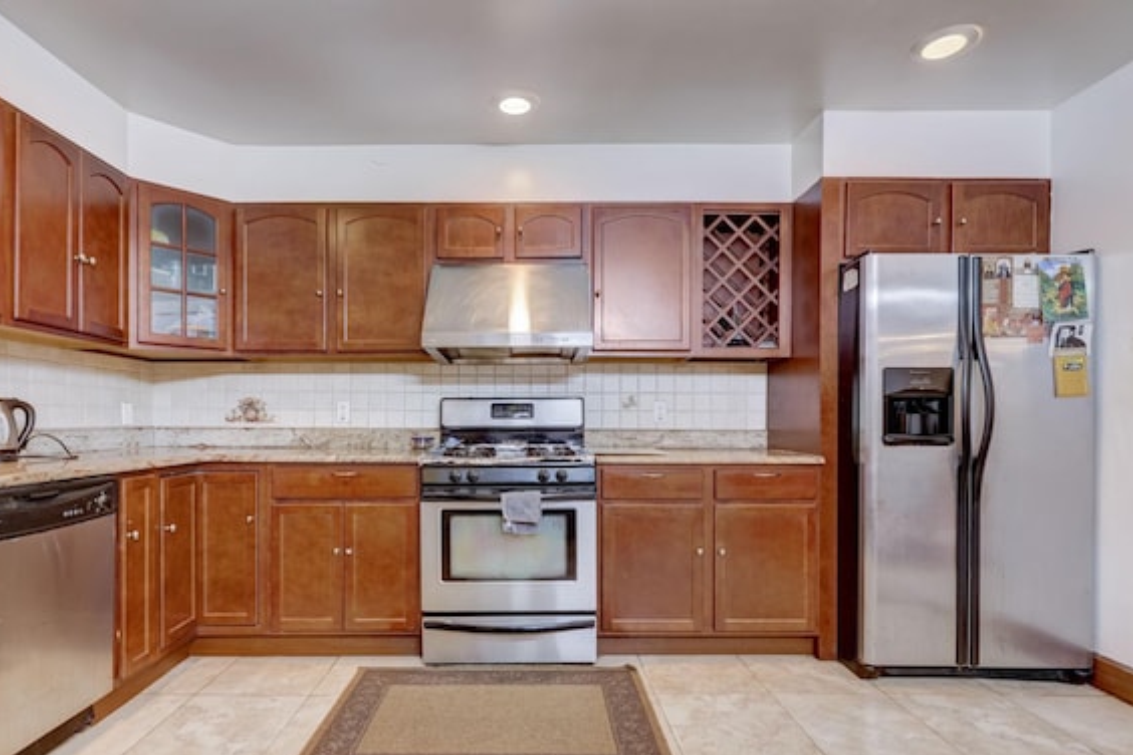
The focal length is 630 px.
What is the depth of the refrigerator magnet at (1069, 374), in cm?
257.8
